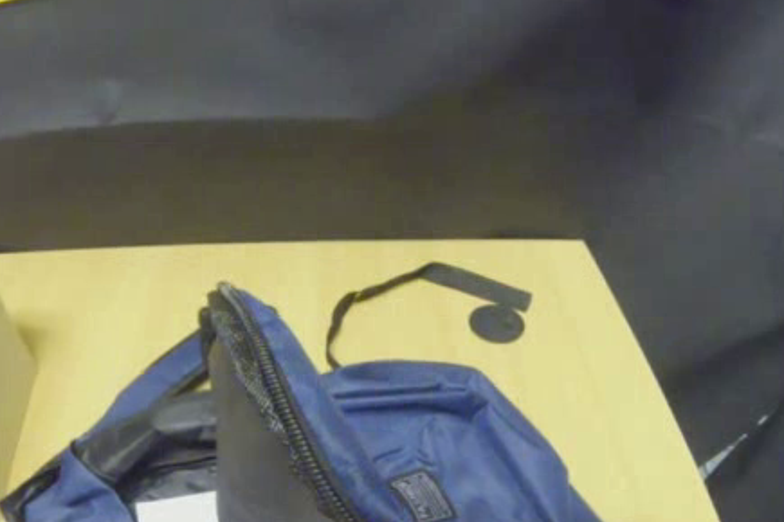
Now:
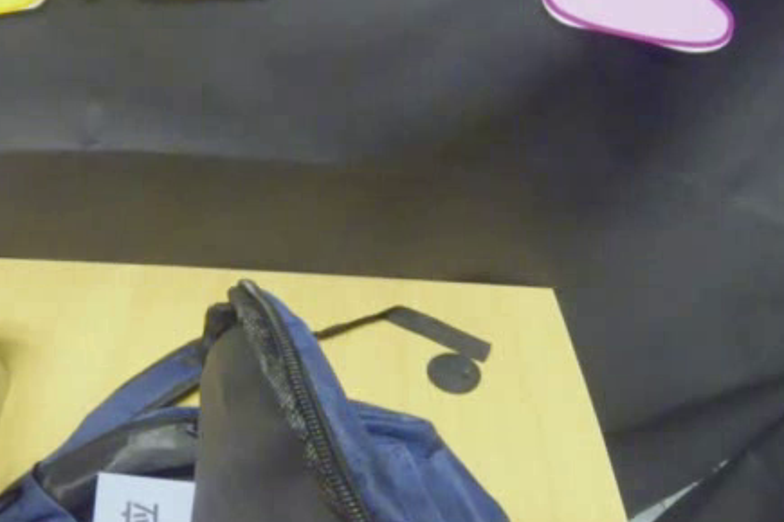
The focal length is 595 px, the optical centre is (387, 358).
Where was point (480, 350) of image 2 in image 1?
[520, 299]
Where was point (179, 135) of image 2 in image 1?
[201, 104]
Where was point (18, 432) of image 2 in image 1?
[49, 417]
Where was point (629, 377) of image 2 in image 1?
[676, 317]
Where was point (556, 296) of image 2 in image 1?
[587, 246]
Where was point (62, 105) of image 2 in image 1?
[78, 83]
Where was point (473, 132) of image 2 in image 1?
[496, 81]
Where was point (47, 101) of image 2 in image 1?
[63, 81]
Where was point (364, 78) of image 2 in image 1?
[385, 33]
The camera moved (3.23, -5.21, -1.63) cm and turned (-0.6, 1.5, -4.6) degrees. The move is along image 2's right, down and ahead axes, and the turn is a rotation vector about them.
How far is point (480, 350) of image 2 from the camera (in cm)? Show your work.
In image 1: (520, 299)
Lens distortion: too large to triangulate
Estimated depth ≈ 63.5 cm
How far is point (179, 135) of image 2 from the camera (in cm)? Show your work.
In image 1: (201, 104)
Lens distortion: too large to triangulate
Estimated depth ≈ 51.5 cm
